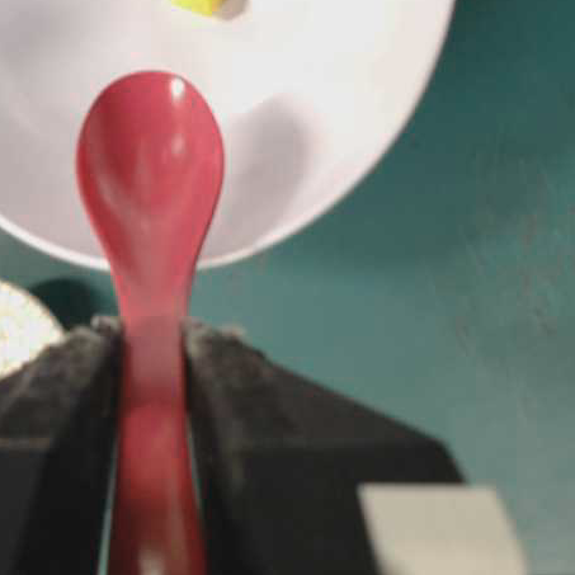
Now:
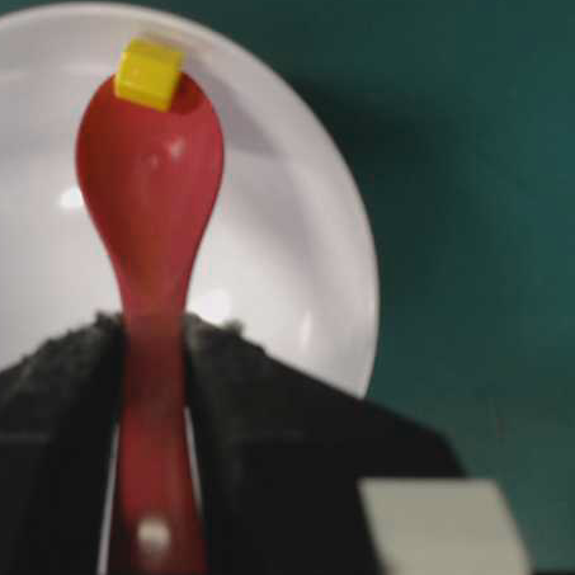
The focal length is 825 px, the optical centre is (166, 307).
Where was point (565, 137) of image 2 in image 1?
out of view
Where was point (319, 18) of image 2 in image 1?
out of view
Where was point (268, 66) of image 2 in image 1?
out of view
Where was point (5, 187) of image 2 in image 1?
out of view
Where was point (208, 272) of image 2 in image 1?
out of view
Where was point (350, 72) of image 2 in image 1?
out of view
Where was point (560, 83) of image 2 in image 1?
out of view
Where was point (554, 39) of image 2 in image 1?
out of view
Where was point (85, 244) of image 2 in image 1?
out of view
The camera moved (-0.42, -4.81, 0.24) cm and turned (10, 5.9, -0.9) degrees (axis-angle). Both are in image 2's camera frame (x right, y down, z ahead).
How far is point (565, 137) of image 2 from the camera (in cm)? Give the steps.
In image 1: out of view, so can't triangulate
Depth by eye ~ 25.6 cm
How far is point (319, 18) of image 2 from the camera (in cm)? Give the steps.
In image 1: out of view, so can't triangulate
Depth by eye ~ 26.8 cm
